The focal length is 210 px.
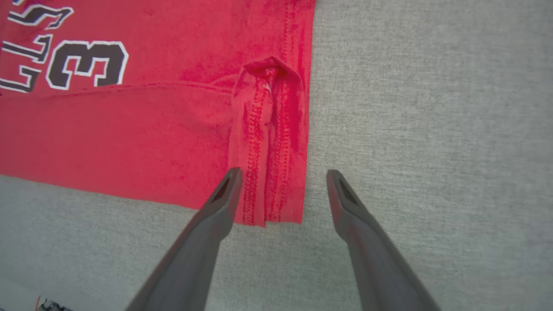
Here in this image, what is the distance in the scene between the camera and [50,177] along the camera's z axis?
6.56 inches

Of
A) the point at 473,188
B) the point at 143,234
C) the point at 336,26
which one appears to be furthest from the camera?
the point at 143,234

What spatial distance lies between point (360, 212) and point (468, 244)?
0.081 metres

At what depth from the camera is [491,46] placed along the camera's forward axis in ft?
0.373

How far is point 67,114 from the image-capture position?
0.544ft

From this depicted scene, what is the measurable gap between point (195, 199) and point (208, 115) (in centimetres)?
5.5

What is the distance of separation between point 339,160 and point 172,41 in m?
0.141

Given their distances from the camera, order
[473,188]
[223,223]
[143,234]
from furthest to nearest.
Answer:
1. [143,234]
2. [473,188]
3. [223,223]

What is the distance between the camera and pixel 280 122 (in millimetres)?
123

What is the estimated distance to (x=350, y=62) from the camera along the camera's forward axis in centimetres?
12.7

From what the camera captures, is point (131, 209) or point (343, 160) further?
point (131, 209)

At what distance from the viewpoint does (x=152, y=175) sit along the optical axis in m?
0.145

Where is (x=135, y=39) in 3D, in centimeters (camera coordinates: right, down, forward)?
(-10.5, -8.8, 15.6)

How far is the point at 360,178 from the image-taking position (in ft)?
0.397

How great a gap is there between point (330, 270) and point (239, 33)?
15.8 cm

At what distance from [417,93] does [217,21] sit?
134 mm

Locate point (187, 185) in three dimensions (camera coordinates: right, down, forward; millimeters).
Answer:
(-58, 20, 139)

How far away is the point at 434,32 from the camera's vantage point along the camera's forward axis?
0.120 m

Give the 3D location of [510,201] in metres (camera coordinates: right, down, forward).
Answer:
(0.124, 0.024, 0.105)

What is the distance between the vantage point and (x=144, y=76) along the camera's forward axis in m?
0.150

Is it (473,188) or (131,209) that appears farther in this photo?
(131,209)

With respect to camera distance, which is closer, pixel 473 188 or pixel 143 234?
pixel 473 188

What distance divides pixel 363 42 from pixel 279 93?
6.1cm
